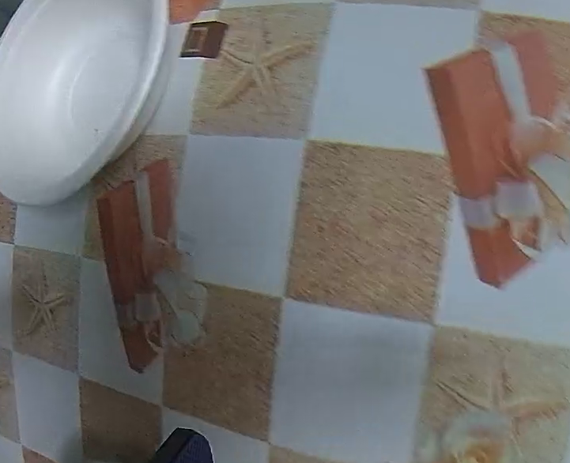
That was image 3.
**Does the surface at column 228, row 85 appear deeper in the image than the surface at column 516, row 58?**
yes

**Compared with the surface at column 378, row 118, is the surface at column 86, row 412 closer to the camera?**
no

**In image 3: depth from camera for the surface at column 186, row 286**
22.3 cm

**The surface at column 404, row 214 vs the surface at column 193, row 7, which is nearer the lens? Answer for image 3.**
the surface at column 404, row 214

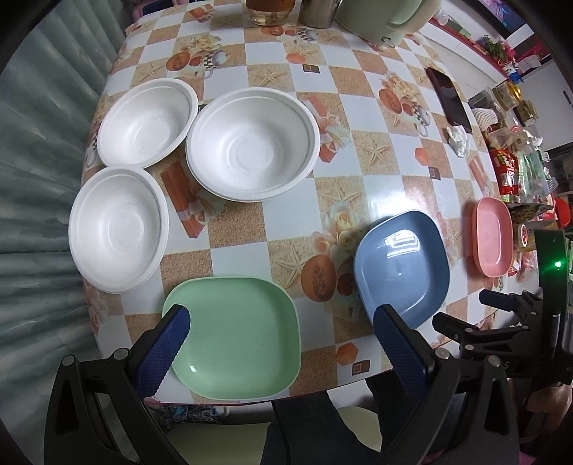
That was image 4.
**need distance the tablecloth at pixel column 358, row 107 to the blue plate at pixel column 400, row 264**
22.8 cm

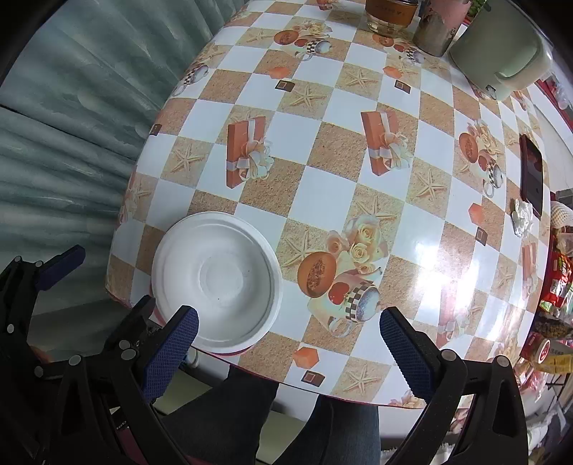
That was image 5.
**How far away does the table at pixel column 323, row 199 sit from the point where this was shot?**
22.2 cm

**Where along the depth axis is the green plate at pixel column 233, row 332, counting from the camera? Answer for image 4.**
22.1 cm

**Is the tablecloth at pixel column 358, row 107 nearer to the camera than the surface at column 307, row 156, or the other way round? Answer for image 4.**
the surface at column 307, row 156

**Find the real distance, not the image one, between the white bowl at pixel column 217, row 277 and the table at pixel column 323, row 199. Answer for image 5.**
13.8 cm

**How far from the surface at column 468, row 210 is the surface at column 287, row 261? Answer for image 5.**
23.9 cm

